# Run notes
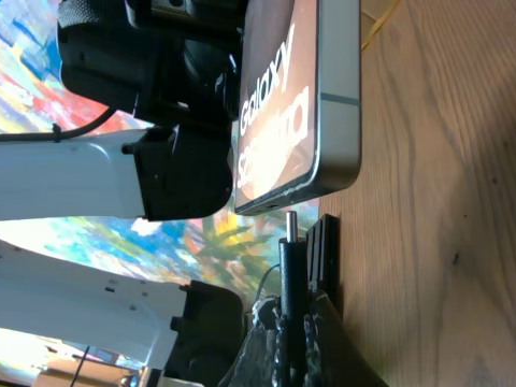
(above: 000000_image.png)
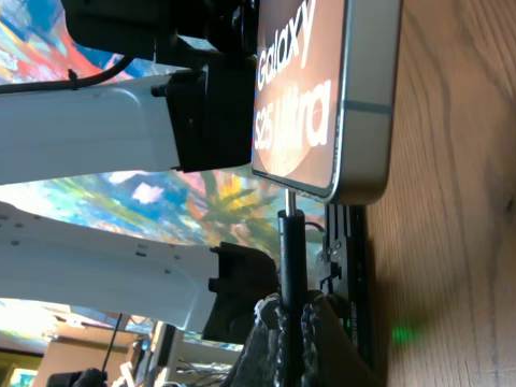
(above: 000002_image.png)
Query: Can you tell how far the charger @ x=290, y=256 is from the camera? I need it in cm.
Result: ~9.0 centimeters
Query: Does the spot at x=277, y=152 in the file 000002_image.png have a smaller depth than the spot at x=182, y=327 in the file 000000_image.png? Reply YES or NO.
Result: YES
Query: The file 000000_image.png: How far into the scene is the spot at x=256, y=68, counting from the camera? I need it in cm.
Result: ~11.5 centimeters
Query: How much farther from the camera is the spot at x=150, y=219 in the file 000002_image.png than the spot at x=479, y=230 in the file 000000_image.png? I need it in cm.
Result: 118.4 centimeters
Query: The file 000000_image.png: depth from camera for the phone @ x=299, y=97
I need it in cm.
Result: ~7.2 centimeters
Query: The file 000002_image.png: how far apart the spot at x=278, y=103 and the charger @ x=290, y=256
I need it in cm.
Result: ~3.9 centimeters
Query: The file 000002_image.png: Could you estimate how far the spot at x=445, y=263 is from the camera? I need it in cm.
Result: ~28.6 centimeters
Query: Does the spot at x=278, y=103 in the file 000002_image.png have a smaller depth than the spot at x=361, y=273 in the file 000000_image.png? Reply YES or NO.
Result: YES
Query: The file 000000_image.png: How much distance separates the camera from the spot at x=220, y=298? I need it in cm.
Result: ~35.5 centimeters
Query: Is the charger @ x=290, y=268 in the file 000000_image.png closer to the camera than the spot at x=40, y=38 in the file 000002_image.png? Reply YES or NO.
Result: YES
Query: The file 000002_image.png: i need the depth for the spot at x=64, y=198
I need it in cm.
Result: ~140.2 centimeters
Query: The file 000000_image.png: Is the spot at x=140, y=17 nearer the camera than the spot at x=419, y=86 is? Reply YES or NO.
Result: YES
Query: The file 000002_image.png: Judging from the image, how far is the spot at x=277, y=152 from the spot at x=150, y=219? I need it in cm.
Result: ~142.4 centimeters
